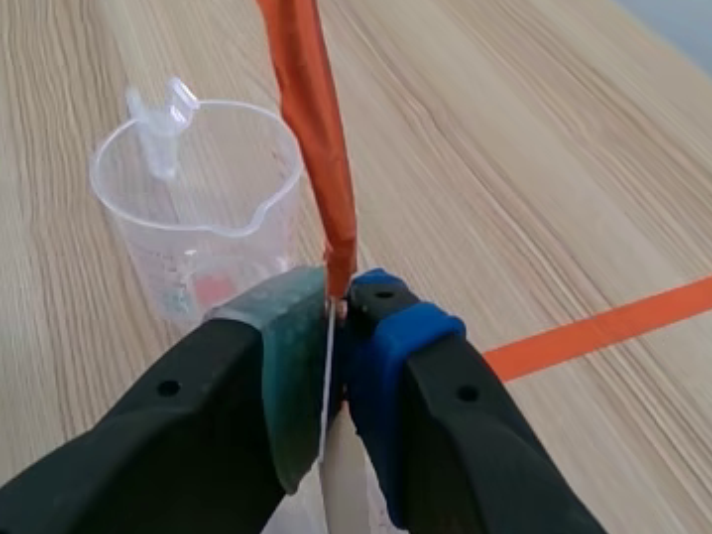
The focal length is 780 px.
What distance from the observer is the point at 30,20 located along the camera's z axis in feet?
2.00

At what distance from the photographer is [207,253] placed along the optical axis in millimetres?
335

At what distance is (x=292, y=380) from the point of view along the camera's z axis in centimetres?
11.1

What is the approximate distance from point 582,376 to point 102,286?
0.826 ft

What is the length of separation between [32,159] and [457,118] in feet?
0.88

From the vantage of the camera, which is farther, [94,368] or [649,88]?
[649,88]

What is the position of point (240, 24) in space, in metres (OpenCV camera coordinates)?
(-0.087, -0.184, 0.601)

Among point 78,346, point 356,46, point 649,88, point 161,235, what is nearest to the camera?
point 161,235

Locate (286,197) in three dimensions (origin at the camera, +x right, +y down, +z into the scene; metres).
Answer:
(-0.029, -0.030, 0.338)

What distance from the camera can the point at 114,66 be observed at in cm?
56.5

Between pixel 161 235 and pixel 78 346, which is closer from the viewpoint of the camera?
pixel 161 235

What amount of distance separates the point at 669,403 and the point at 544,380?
0.06m

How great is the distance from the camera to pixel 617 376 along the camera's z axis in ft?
1.22

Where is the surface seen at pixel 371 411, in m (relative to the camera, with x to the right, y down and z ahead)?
(0.002, 0.020, 0.109)

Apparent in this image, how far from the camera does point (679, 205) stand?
454mm

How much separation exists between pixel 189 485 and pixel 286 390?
2.6 cm

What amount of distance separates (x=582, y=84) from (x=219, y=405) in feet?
1.66

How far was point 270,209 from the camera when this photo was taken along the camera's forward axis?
1.076 feet

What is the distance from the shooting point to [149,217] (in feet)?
1.28

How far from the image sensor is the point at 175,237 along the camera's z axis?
1.080 feet

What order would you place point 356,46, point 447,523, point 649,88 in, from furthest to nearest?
point 356,46 > point 649,88 > point 447,523

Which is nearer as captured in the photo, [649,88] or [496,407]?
[496,407]

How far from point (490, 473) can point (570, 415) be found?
0.30 meters
